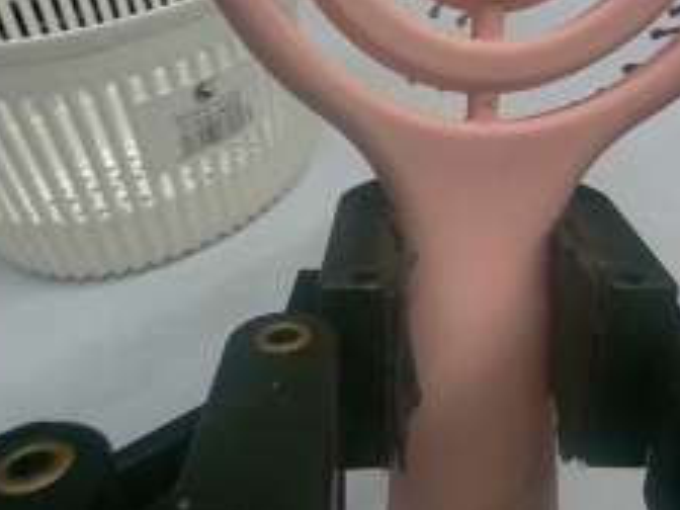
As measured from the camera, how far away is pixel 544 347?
0.08m

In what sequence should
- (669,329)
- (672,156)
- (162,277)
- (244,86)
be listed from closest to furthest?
(669,329) < (244,86) < (162,277) < (672,156)

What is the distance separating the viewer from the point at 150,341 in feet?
0.80

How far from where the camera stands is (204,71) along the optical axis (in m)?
0.23

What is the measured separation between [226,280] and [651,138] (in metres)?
0.21

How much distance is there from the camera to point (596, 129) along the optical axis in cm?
7.2

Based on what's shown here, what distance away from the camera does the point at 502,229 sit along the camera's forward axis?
7.6cm

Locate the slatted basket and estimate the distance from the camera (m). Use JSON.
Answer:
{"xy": [83, 135], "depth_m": 0.223}

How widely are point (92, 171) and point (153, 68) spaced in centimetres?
4.3

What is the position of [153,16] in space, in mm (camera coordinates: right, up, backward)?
(-58, 74, -207)

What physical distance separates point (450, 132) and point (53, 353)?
0.21 meters

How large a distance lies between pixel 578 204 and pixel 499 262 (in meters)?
0.01

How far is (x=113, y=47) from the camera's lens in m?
0.21

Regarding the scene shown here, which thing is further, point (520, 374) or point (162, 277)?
point (162, 277)

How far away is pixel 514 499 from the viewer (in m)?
0.08

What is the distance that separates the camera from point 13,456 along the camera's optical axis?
6.3cm

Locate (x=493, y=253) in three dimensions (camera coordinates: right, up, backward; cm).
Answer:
(1.8, 0.0, -7.7)

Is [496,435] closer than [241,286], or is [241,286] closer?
[496,435]
